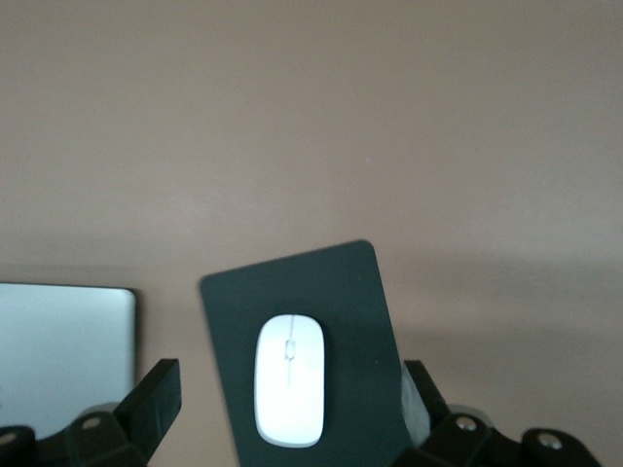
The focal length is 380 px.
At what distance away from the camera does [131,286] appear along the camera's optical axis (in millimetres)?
354

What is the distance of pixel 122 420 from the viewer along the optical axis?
0.367ft

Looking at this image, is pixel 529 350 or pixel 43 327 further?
pixel 43 327

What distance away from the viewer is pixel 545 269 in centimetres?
31.4

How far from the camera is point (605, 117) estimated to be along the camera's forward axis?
31.0 cm

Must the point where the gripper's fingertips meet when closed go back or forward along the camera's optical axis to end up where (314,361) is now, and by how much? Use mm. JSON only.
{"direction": "forward", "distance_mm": 150}

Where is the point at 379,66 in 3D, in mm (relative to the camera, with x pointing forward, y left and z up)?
(331, -57, 151)

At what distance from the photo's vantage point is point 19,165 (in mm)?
367

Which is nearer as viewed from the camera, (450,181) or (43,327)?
(450,181)

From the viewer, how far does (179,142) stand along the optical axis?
0.35 meters

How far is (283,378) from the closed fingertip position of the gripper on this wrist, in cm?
16.2

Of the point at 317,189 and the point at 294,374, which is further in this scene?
the point at 317,189

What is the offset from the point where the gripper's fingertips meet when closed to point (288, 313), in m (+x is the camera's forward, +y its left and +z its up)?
(0.174, 0.013, -0.006)

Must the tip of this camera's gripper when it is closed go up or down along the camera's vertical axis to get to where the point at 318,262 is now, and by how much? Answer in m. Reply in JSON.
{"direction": "up", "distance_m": 0.041}

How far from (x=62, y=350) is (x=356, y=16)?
408mm

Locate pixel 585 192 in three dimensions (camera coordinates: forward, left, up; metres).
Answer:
(0.312, -0.226, 0.038)

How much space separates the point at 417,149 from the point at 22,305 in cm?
39.4

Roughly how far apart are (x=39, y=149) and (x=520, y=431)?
51.1 cm

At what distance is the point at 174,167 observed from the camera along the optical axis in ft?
1.15

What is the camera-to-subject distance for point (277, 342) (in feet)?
1.04

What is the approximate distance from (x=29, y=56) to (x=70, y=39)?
1.79 inches

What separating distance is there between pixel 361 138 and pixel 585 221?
0.654 feet

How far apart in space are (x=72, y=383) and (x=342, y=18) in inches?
16.38

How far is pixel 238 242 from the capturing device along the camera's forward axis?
343 millimetres

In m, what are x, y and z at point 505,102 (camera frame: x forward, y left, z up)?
(0.319, -0.163, 0.115)
